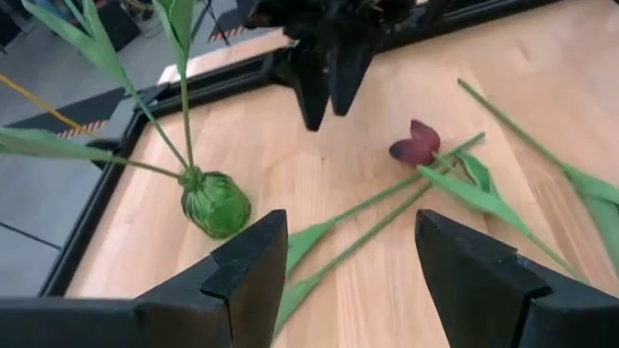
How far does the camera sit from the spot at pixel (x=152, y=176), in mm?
In camera coordinates, the spot at pixel (x=152, y=176) has a depth of 539 millimeters.
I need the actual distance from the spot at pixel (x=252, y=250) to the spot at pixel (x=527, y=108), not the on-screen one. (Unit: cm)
Going straight from the spot at pixel (x=252, y=250) to the spot at pixel (x=527, y=108) covers 39.8 centimeters.
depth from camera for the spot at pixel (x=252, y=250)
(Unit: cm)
The camera sees the spot at pixel (x=252, y=250) at a depth of 7.7 centimeters.
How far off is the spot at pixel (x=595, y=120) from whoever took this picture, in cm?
Looking through the camera, the spot at pixel (x=595, y=120) is about 33.6 centimeters away.
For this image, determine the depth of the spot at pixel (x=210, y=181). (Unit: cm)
The z-distance from the camera to the spot at pixel (x=210, y=181) is 38.9 centimeters.
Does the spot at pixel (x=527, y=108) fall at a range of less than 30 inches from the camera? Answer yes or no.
yes
